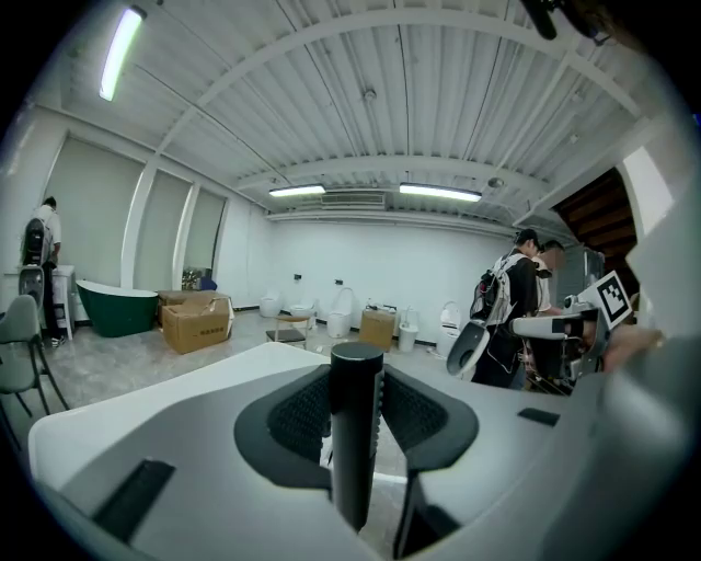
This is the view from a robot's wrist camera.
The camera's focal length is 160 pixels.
point <431, 353> compared to point <315, 204>, nearer: Point <431, 353>
point <479, 263> compared to point <251, 331>, nearer: Point <251, 331>
point <288, 204> compared to point <409, 357>, nearer: Point <409, 357>
point <423, 241> z-depth: 11.4 ft
point <479, 263> to point <409, 357> dist: 8.3 ft
est. distance point <423, 241> to point <251, 331>: 12.9 ft
